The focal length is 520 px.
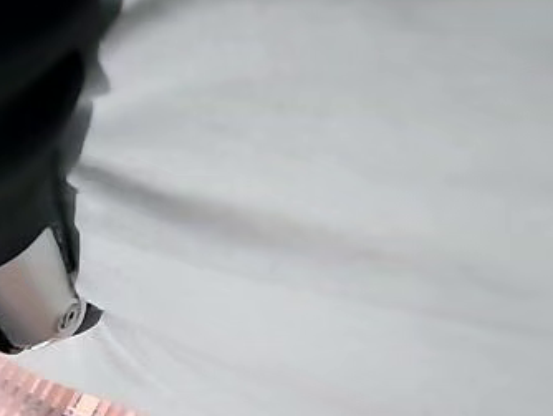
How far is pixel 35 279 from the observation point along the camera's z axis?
0.109 m

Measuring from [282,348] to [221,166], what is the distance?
4.6 cm

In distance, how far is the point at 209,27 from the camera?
0.082 m

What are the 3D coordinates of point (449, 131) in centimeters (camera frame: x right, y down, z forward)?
(2.6, -1.1, 9.2)

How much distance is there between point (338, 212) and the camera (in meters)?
0.096

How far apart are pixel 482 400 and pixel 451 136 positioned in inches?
2.36

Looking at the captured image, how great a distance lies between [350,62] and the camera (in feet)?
0.284

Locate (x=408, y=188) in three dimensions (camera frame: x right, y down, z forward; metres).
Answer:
(0.021, -0.003, 0.095)

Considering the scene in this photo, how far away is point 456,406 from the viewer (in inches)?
4.77

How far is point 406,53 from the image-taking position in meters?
0.087

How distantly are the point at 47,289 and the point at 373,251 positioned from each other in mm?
72

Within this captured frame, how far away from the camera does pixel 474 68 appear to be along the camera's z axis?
88 mm

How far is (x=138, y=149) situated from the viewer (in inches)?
3.62

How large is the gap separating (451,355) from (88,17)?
0.092 m

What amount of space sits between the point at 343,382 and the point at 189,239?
0.167 ft

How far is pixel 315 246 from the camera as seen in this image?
9.9 centimetres

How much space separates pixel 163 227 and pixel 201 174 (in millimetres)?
14

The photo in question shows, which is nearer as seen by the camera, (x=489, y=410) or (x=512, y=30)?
(x=512, y=30)

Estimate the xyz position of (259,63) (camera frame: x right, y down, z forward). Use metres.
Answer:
(-0.003, -0.022, 0.086)

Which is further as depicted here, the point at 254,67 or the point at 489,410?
the point at 489,410
